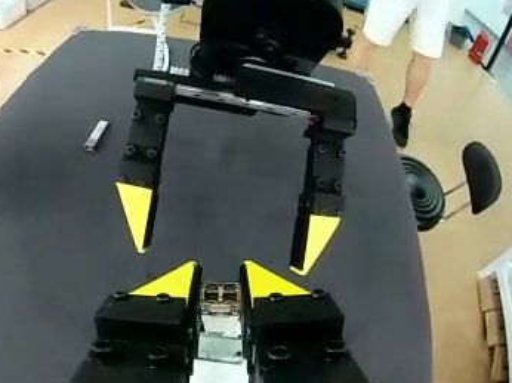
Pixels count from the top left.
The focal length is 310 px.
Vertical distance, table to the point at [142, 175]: 179 millimeters
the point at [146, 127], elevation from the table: 191 millimeters
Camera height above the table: 311 millimeters
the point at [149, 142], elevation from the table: 187 millimeters
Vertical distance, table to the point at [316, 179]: 181 millimeters
